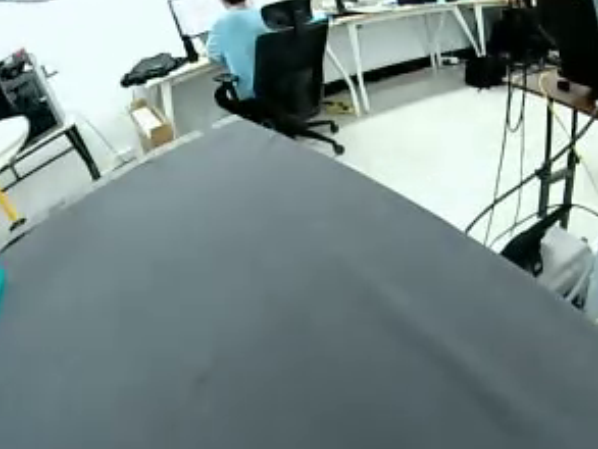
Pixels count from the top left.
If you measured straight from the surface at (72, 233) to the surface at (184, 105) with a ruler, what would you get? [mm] About 2507 mm.
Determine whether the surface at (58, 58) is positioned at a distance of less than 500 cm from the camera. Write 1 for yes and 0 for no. 1
